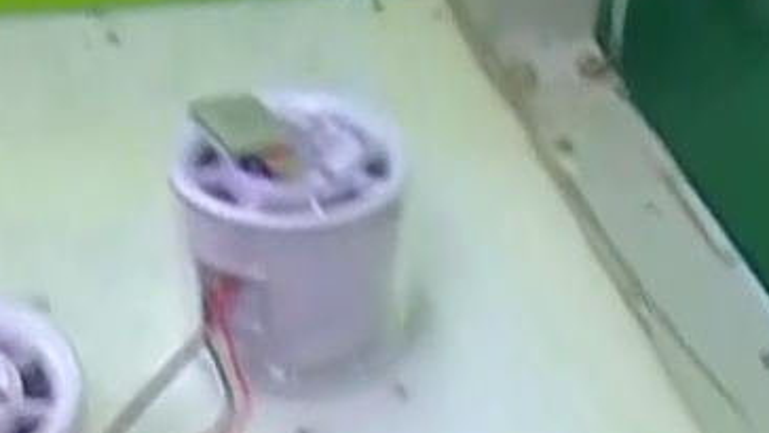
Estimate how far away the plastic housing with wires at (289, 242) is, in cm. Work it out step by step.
Opposite edges: (287, 89), (287, 395)
Real span: about 7.5 cm
Apparent span = 395 - 89 = 306 px
Focal length: about 1510 px
Distance from the camera = focal length * real span / apparent span = 1510 * 7.5 / 306 = 37.0 cm
